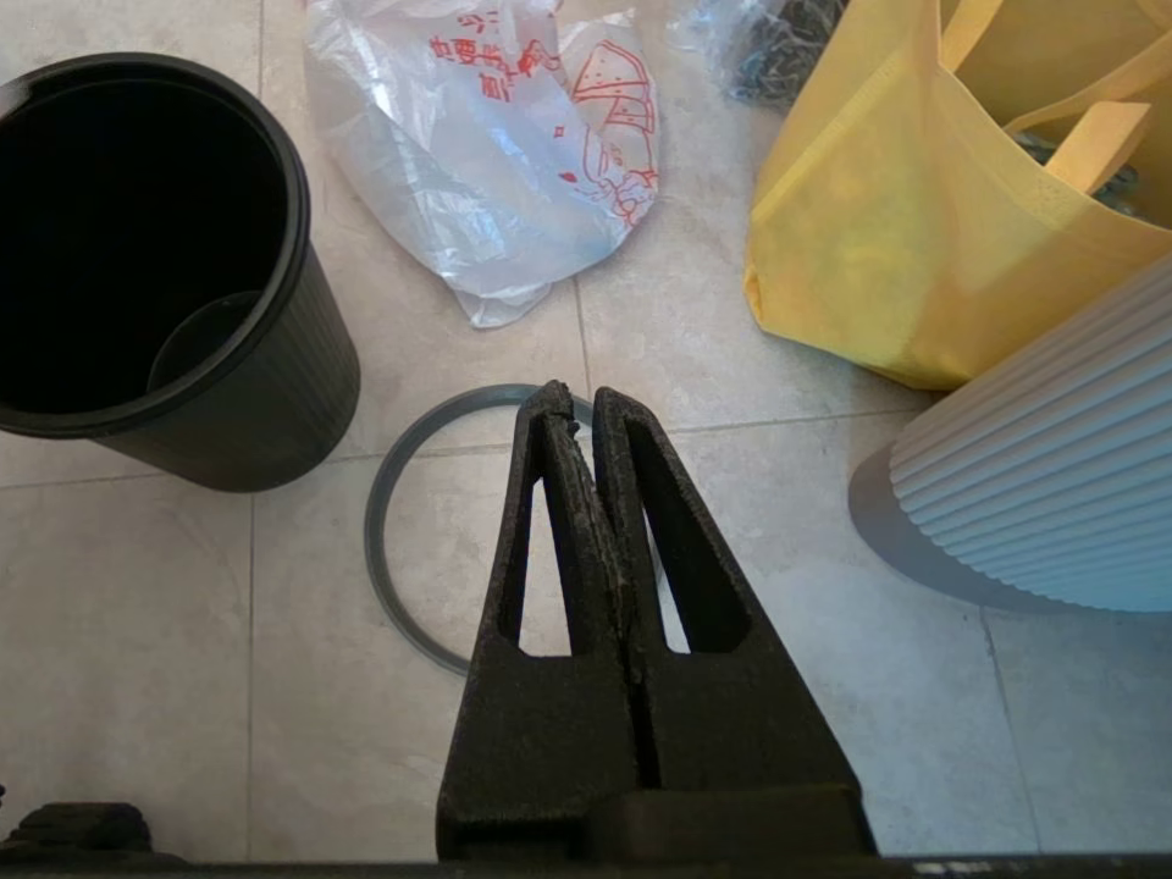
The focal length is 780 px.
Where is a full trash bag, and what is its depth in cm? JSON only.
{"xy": [501, 158], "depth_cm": 60.9}
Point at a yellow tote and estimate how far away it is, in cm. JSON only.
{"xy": [917, 233], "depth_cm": 52.3}
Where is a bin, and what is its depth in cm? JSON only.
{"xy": [110, 264], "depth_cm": 59.6}
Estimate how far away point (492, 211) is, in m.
0.63
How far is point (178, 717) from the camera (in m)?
0.61
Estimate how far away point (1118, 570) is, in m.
0.45
